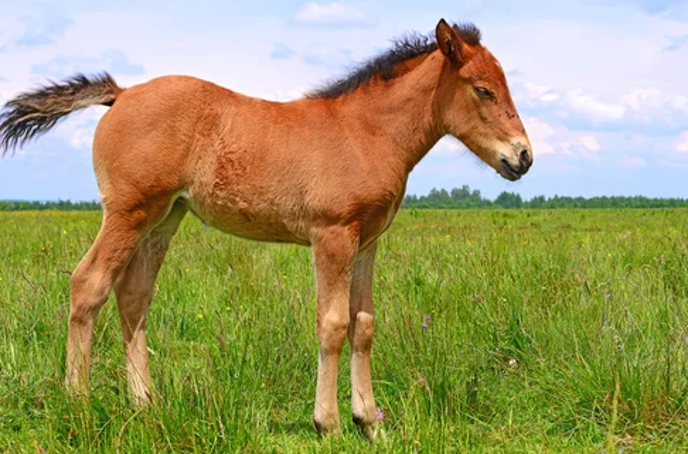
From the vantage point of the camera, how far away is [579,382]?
17.1ft

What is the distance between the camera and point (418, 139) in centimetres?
510

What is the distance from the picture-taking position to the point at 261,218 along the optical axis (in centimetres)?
501

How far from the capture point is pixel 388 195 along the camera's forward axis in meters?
4.89

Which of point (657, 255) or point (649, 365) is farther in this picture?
point (657, 255)

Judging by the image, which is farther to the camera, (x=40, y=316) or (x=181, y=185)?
(x=40, y=316)

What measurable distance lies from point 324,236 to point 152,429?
4.85 ft

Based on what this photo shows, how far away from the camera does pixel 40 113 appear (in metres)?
5.65

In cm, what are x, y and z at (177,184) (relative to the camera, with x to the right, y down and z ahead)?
(-107, -27, 509)

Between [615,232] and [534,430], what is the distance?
17.0 m

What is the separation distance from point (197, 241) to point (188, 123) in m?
7.44

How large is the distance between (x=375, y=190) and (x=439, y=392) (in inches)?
56.7

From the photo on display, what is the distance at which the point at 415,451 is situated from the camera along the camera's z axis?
12.1 ft

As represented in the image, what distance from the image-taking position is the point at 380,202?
15.9ft

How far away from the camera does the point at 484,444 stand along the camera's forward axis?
4.65m

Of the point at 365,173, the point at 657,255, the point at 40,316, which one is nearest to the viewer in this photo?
the point at 365,173

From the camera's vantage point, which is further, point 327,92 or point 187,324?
point 187,324

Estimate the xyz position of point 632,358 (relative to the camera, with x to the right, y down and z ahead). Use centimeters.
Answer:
(194, 89, 524)

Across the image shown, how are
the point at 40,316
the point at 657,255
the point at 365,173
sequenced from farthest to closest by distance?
1. the point at 657,255
2. the point at 40,316
3. the point at 365,173

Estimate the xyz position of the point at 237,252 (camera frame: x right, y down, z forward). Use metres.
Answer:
(-1.35, 0.32, 9.96)

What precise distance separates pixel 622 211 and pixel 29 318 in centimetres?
4240

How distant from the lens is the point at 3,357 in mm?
5706

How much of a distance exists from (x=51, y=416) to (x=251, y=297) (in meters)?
3.69
